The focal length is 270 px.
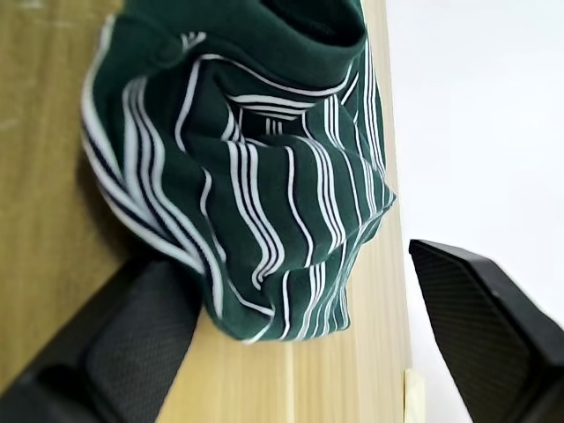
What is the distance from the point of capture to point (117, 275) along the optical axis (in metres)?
0.063

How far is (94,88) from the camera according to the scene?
61 mm

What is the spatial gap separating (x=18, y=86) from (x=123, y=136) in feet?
0.113

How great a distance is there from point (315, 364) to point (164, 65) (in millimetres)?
204

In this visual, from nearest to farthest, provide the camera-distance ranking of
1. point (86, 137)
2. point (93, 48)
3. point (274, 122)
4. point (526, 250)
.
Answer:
point (86, 137), point (93, 48), point (274, 122), point (526, 250)

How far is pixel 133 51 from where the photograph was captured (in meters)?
0.067

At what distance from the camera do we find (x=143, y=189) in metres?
0.066

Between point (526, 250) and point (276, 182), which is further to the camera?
point (526, 250)

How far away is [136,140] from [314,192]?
6.5 centimetres

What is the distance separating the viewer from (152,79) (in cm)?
7.0

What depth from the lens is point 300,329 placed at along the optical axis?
116 millimetres

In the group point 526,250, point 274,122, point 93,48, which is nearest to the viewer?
point 93,48

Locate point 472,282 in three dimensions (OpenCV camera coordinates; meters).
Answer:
(0.045, 0.013, 0.063)

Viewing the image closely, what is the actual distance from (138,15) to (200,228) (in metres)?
0.053

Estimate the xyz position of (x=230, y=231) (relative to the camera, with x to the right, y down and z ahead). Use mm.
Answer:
(-17, 2, 85)

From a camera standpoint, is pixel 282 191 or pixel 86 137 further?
pixel 282 191

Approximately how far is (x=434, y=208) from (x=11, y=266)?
694 mm

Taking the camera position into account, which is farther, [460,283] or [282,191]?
[282,191]

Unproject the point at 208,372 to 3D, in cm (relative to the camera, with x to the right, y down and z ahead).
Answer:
(-3.2, 6.2, 11.3)

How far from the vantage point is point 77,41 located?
8.0cm

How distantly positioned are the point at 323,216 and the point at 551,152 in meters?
0.682

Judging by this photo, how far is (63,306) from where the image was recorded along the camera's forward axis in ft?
0.241

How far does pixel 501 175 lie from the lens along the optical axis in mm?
566
